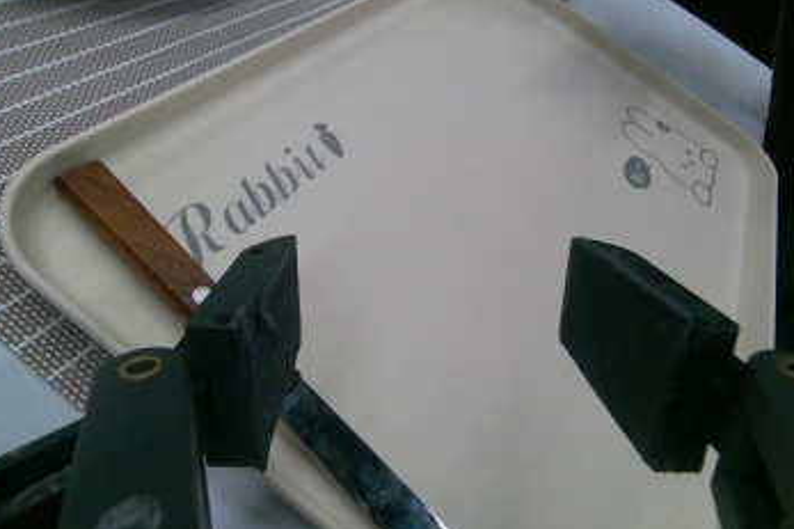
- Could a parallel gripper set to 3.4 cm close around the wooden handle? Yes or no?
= Yes.
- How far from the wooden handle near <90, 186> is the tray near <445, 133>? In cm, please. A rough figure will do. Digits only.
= 16
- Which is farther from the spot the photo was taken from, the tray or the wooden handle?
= tray
